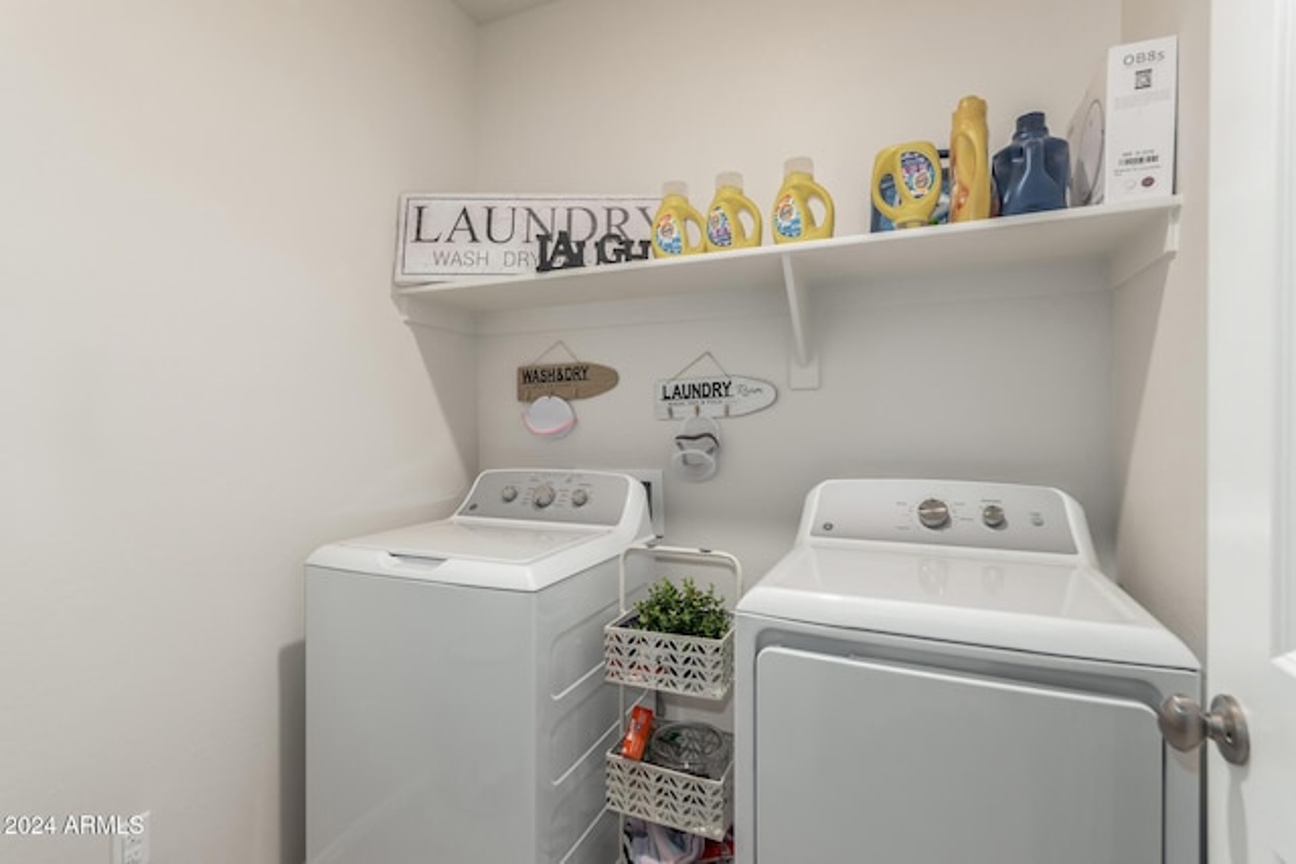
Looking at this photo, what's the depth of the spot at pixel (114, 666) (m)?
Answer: 1.345 metres.
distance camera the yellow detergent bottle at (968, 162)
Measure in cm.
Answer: 144.2 centimetres.
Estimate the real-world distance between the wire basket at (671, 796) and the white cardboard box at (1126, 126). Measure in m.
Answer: 1.502 metres.
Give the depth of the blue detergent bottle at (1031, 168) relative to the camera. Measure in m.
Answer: 1.409 metres.
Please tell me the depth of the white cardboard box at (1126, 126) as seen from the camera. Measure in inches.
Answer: 51.7 inches.
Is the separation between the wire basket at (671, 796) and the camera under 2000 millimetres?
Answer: Yes.
